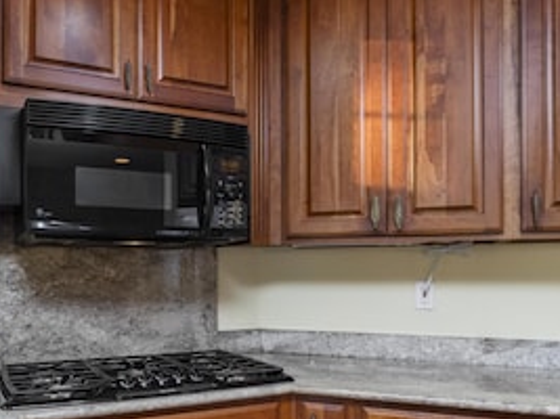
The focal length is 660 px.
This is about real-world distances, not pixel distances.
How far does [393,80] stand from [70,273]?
1282 millimetres

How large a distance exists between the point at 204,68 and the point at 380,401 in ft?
3.99

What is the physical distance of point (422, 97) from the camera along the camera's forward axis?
227cm

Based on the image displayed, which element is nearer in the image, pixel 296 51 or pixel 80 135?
pixel 80 135

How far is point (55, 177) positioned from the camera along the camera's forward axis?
6.10 feet

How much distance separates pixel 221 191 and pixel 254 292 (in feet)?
2.36

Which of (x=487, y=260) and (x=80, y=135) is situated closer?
(x=80, y=135)

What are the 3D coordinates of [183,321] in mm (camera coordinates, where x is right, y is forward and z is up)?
(-382, 2506, -440)

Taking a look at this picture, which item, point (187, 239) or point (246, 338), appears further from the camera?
point (246, 338)

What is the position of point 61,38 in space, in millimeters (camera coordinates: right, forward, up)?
(-664, 1965, 513)

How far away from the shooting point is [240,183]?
2206 mm

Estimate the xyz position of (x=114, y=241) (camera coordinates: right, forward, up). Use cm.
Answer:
(-52, 198, -10)

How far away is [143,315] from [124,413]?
0.76 m

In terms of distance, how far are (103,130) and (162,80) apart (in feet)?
0.99

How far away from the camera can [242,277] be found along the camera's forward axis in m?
2.71

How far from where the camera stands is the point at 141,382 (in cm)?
180

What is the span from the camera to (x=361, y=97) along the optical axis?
2334 millimetres

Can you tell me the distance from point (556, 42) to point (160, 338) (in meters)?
1.62

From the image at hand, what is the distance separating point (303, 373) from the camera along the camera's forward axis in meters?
2.21

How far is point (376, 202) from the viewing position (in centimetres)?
227

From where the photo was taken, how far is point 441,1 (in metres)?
2.28
